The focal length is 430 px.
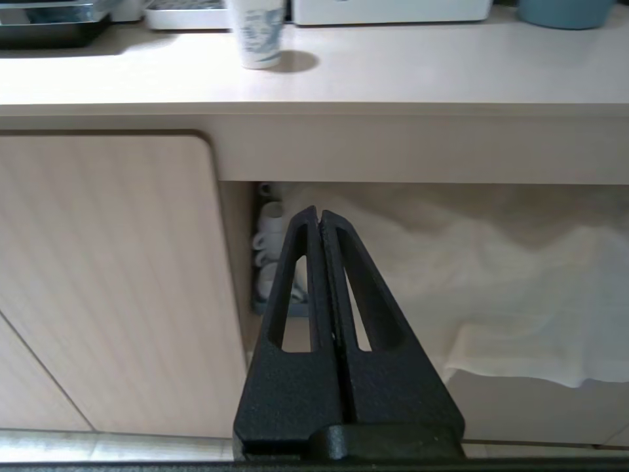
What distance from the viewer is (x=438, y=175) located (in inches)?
20.36

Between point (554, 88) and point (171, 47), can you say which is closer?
point (554, 88)

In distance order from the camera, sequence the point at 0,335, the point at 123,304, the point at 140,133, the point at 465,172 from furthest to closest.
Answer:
the point at 0,335, the point at 123,304, the point at 465,172, the point at 140,133

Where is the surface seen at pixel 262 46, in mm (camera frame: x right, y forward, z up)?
(-61, 490, 218)

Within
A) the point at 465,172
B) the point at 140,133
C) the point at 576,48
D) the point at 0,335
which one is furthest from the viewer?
the point at 0,335

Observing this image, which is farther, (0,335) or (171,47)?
(0,335)

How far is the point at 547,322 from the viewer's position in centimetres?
78.4

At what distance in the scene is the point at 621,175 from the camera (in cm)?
52.1

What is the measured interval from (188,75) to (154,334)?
1.455ft

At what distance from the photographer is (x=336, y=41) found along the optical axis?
0.582 meters

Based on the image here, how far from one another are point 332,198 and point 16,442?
102.6 centimetres

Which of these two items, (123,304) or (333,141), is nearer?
(333,141)

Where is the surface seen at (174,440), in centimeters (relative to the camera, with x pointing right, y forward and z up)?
(-35.3, 103.9, -51.6)

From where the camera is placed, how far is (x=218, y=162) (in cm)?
50.0

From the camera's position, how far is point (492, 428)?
1.001m

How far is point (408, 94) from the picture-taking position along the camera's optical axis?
1.517 ft

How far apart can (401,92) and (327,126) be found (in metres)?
0.087

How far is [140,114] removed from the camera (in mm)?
449

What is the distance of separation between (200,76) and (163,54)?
97 mm

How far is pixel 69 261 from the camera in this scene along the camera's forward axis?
1.959ft

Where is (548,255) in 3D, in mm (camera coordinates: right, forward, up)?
(393, 746, -34)

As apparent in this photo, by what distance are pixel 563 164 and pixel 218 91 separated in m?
0.400

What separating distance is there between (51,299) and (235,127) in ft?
1.473
